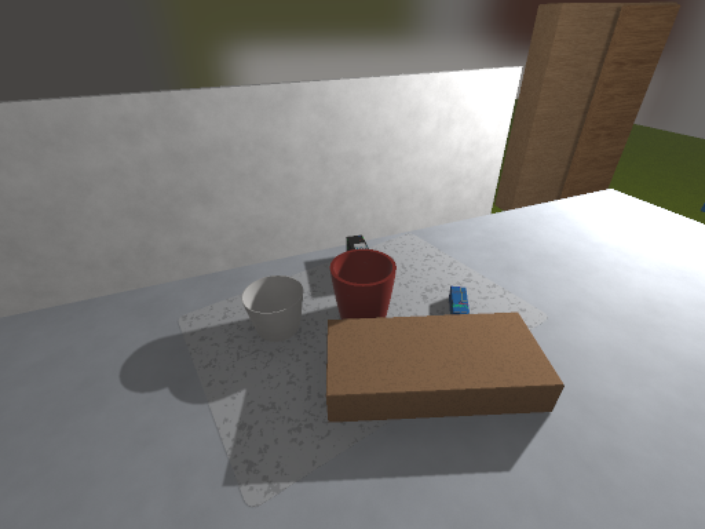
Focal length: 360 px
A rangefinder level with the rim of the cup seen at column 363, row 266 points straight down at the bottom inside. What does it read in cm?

6.6

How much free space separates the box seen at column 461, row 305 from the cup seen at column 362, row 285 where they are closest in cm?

7.4

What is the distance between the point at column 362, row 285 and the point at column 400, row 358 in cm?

8.4

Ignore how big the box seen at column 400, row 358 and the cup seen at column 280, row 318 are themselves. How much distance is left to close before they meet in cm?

3.8

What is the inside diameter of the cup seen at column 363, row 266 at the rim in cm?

6.7

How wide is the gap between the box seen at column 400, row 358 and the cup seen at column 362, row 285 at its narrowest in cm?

1.4

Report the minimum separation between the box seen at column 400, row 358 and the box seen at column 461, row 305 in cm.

2.1

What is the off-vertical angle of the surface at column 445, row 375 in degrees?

90

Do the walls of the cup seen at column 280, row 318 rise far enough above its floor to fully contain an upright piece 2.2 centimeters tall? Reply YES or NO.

YES.

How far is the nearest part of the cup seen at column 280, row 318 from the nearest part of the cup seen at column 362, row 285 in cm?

3.4

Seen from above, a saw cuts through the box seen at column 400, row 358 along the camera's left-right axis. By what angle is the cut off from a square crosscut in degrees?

88

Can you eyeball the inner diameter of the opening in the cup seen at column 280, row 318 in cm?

6.7

